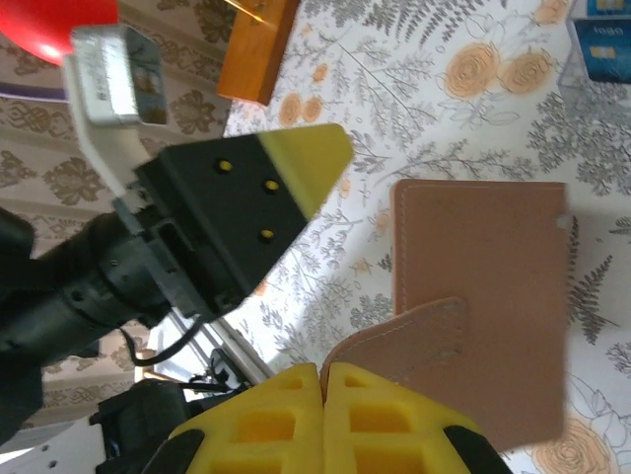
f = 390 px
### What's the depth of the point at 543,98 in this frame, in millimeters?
241 mm

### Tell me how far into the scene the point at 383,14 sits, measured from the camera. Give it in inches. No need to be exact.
14 in

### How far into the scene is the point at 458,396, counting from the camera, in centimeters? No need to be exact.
15 cm

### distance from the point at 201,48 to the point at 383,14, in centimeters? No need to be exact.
33 cm

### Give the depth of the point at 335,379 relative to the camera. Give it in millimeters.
80 mm

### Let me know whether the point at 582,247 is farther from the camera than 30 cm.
no

